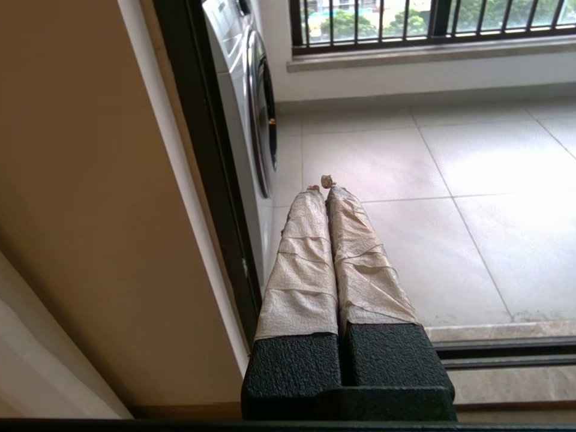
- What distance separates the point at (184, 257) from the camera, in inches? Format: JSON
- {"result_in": 24.0}
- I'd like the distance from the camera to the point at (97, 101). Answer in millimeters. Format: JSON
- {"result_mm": 441}
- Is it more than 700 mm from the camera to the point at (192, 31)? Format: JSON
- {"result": false}
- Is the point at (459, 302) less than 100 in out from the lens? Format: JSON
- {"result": true}
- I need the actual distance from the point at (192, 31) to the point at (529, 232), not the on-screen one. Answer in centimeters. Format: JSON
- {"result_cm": 142.2}
